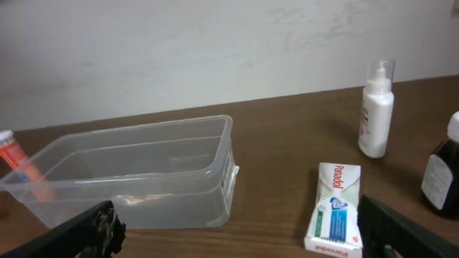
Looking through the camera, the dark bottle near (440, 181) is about 9.3 inches away.
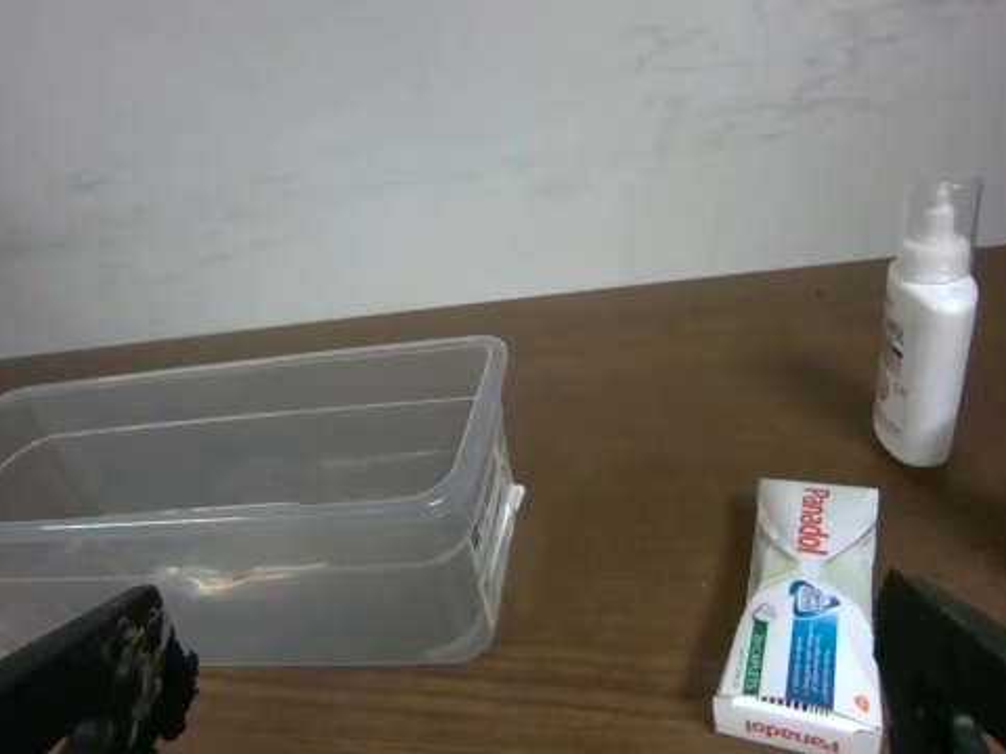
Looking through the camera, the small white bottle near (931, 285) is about 12.0 inches away.
